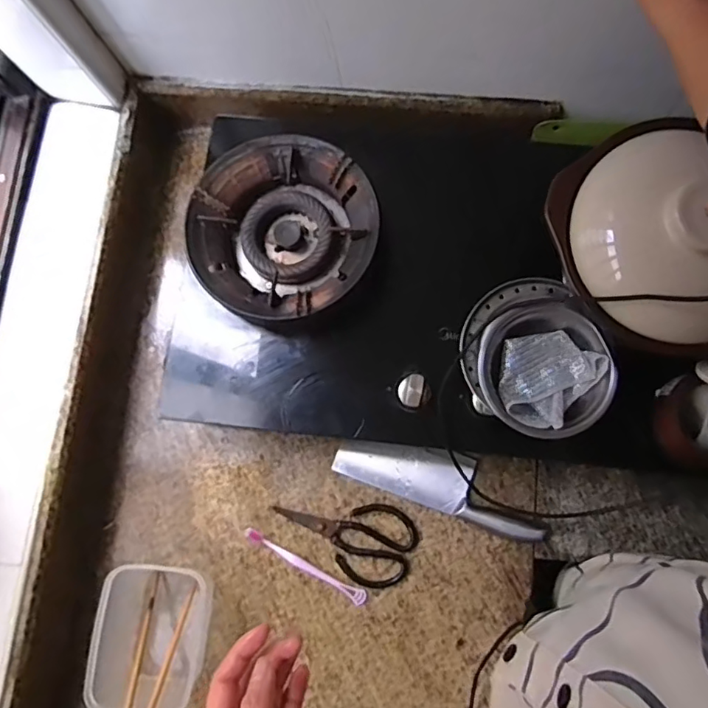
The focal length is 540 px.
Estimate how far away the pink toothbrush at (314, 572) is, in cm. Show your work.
Edge pixels: (247, 528), (366, 601)
Physical span across the view ≈ 17.8 cm
Span in the image = √((366 − 247)² + (601 − 528)²) = 140 px
Depth = focal length × physical span ÷ span in the image = 540 × 17.8 ÷ 140 = 68.7 cm
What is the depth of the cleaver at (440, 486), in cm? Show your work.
Edge pixels: (337, 450), (548, 532)
Physical span across the view ≈ 29.4 cm
Span in the image = √((548 − 337)² + (532 − 450)²) = 226 px
Depth = focal length × physical span ÷ span in the image = 540 × 29.4 ÷ 226 = 70.2 cm
